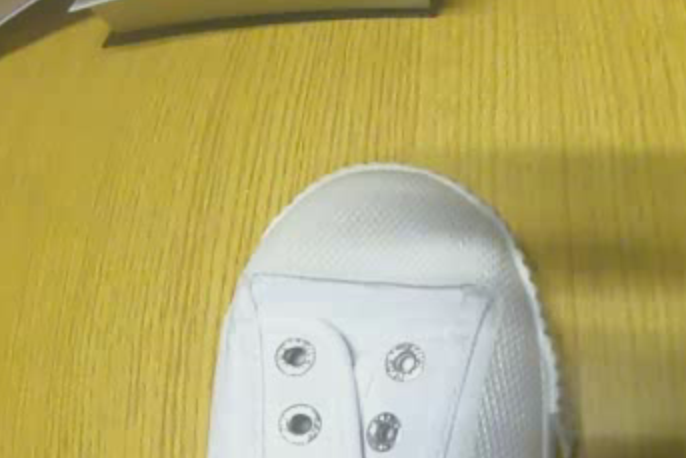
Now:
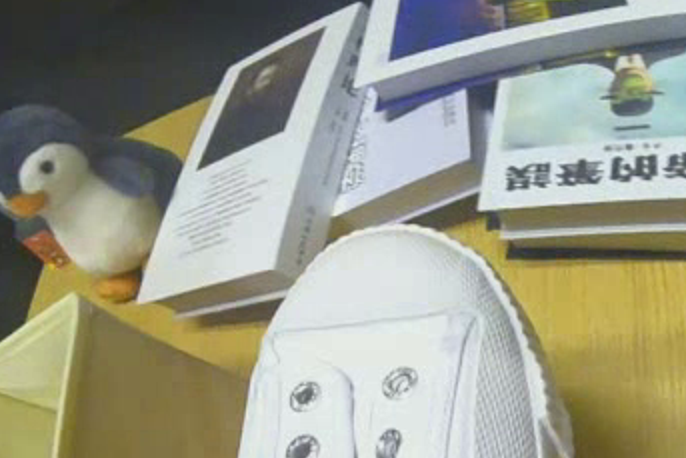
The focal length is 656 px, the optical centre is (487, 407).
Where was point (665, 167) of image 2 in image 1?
out of view
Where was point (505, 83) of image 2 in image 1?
out of view
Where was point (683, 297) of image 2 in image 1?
[277, 68]
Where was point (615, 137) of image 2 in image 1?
out of view
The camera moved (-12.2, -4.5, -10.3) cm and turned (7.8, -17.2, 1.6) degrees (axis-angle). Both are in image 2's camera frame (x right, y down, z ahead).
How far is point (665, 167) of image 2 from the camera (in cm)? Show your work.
Same point in image 1: out of view, so can't triangulate
Depth ≈ 29.4 cm
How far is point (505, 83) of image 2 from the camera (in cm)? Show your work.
Same point in image 1: out of view, so can't triangulate
Depth ≈ 35.1 cm
